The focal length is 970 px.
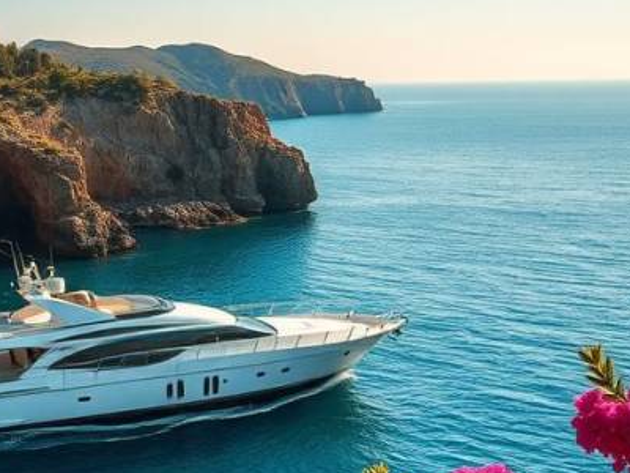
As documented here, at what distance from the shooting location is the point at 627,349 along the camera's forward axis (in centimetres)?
3924

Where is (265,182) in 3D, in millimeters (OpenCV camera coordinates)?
(-4255, -4362, 80319)

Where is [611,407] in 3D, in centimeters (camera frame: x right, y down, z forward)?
(228, 138, 836)

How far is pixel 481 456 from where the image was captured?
95.3 feet

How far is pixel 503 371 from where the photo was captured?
37.0m

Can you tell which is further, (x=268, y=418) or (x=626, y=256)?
(x=626, y=256)

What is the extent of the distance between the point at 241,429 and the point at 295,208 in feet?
164

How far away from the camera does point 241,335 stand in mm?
33486

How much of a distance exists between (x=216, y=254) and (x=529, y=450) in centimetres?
3372

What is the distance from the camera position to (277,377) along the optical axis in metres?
34.2

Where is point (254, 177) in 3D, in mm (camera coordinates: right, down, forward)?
(-5083, -4709, 79449)

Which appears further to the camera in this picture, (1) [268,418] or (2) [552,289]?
(2) [552,289]

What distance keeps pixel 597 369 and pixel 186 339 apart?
978 inches

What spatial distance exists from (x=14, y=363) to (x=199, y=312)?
6.64m

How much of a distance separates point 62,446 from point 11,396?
234 cm

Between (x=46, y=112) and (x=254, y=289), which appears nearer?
(x=254, y=289)

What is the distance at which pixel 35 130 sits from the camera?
219ft

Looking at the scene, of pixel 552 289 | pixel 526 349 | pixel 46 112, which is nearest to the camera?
pixel 526 349

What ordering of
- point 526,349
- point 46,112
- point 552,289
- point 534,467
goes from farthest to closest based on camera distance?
point 46,112 → point 552,289 → point 526,349 → point 534,467

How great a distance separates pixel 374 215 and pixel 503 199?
42.6 feet

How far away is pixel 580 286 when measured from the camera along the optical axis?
50.3 m

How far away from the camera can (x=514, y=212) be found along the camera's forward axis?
76404 millimetres

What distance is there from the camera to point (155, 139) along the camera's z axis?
75.0m
